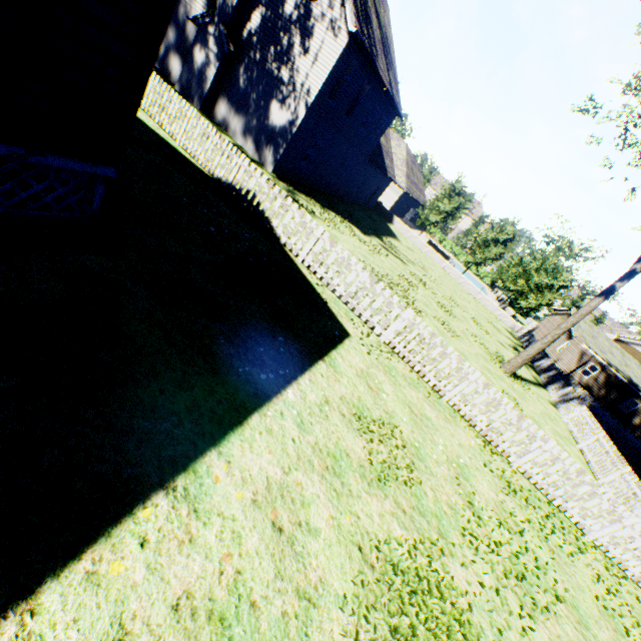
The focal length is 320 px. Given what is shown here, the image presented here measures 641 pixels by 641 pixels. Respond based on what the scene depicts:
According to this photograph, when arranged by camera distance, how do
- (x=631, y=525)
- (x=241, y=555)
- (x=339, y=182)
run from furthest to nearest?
1. (x=339, y=182)
2. (x=631, y=525)
3. (x=241, y=555)

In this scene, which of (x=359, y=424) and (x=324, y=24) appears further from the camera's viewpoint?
(x=324, y=24)

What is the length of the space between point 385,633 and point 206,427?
3059 millimetres

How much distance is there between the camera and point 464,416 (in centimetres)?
936

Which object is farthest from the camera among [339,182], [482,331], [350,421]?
[339,182]

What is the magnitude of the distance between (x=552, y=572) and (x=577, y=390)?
66.7 ft

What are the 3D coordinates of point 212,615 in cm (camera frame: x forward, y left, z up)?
(279, 94, -257)

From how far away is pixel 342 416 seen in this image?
5.88 meters

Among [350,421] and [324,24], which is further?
[324,24]

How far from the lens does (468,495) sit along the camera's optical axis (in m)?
6.55

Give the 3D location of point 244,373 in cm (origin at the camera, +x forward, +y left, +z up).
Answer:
(515, 121, -84)

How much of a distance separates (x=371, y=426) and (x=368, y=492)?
56.3 inches

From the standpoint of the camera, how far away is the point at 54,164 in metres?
4.28

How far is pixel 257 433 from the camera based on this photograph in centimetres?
446

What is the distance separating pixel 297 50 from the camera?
14906 millimetres

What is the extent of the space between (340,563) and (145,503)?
2358mm

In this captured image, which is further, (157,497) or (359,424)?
(359,424)

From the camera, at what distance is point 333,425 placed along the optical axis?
5547mm

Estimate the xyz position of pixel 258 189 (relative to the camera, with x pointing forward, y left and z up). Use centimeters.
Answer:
(1012, 194, 413)

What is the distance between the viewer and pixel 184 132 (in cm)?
1083

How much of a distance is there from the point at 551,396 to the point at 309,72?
22.3 metres

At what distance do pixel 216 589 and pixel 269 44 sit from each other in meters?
20.1

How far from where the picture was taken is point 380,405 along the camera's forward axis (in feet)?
22.8
